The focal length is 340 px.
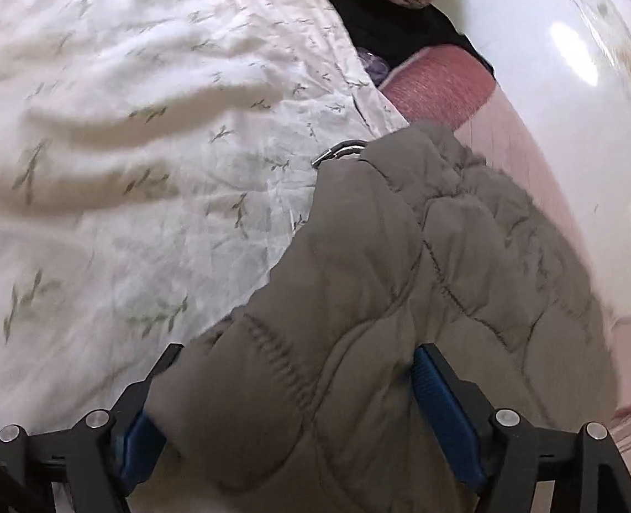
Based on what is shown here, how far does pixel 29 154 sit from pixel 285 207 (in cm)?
14.6

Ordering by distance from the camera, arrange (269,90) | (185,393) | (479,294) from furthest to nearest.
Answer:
1. (269,90)
2. (479,294)
3. (185,393)

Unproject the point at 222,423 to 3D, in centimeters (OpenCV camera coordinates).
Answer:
(-2.2, 4.0, 7.3)

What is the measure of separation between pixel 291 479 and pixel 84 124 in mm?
150

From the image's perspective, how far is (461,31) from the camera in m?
0.529

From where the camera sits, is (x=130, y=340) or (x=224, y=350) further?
(x=130, y=340)

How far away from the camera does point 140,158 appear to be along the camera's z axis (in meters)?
0.131

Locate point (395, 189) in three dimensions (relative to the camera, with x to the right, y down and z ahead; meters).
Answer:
(0.036, -0.030, 0.148)

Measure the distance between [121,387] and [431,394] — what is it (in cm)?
9.9

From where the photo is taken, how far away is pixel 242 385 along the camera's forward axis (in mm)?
78

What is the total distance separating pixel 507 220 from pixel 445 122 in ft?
0.794

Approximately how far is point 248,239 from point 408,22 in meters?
0.453

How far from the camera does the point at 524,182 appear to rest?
403 millimetres

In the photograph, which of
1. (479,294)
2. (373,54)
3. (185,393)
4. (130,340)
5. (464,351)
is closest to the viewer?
(185,393)

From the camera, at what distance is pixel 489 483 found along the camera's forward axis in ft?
0.176

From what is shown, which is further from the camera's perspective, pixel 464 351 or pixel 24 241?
pixel 464 351

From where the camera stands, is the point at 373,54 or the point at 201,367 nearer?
the point at 201,367

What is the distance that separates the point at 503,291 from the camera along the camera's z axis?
0.154m

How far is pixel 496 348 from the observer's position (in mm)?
135

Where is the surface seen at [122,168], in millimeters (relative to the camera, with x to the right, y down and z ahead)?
(-80, -37, 122)

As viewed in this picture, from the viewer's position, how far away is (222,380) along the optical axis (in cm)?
7.7

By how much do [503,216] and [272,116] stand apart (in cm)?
18.1

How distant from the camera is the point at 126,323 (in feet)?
0.339
